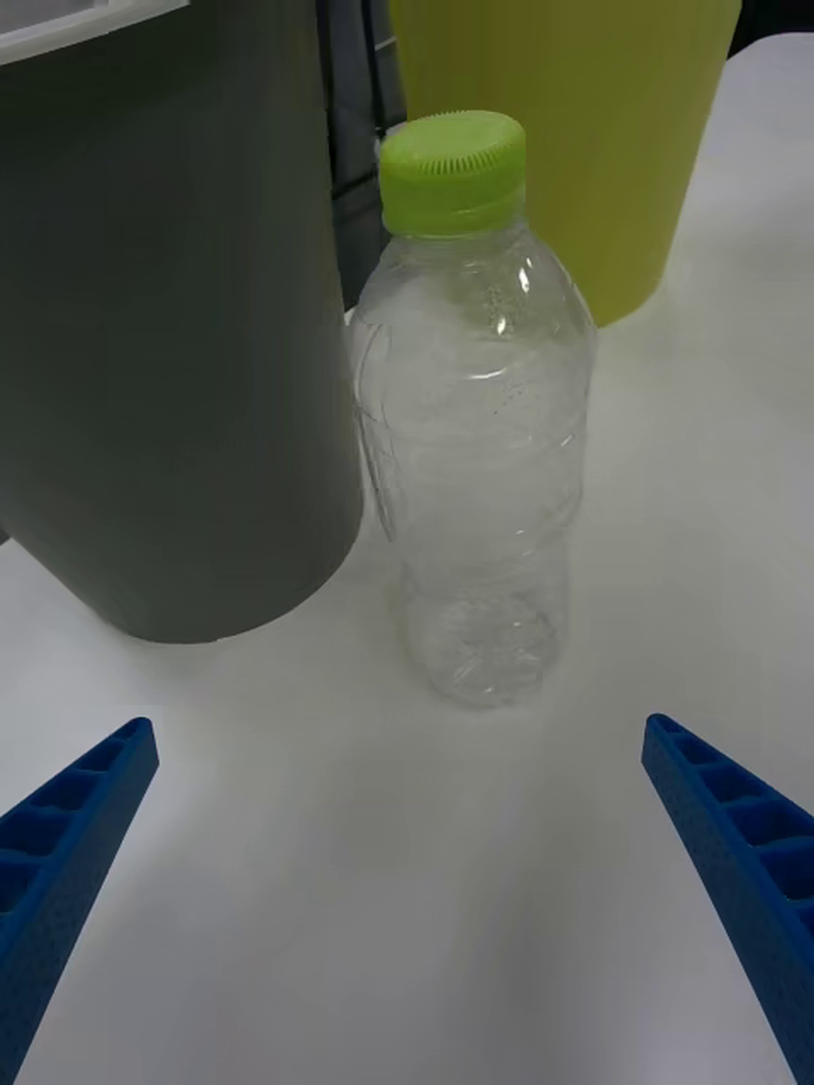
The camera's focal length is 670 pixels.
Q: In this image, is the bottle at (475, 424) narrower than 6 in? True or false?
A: True.
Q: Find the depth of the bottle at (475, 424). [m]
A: Roughly 0.158 m.
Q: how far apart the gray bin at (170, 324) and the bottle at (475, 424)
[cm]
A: Roughly 9.5 cm.
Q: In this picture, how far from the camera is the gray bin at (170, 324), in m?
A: Roughly 0.188 m.
